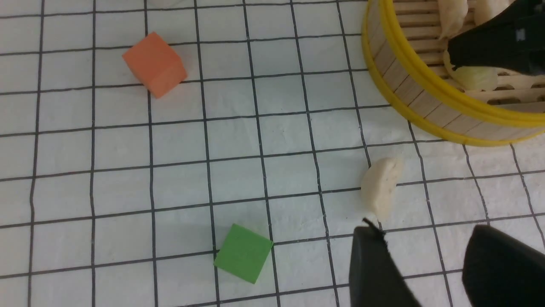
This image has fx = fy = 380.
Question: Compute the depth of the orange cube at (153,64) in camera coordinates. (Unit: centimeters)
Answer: 33.1

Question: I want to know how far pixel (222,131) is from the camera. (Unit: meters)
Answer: 0.356

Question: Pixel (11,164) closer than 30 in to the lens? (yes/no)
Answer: Yes

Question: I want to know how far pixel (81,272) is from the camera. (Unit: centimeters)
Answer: 31.0

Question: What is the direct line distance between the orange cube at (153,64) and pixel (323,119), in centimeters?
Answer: 16.1

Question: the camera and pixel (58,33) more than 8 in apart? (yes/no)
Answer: Yes

